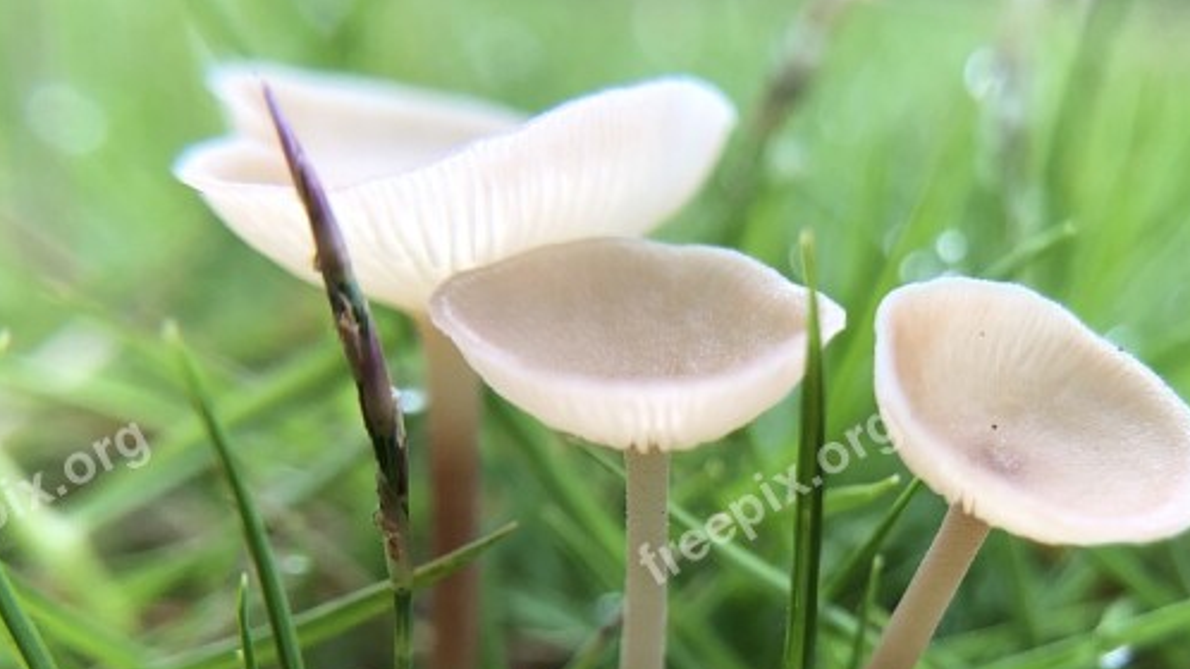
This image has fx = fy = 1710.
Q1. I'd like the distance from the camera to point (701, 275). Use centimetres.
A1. I'd say 9.2 centimetres.

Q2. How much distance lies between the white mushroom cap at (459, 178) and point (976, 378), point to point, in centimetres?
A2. I'd say 2.8 centimetres.

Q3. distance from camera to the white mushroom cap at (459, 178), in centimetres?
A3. It's roughly 8.5 centimetres from the lens.

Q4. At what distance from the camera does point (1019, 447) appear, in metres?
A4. I'd estimate 0.089 metres.

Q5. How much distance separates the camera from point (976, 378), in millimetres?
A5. 89 millimetres.

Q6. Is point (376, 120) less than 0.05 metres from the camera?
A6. no

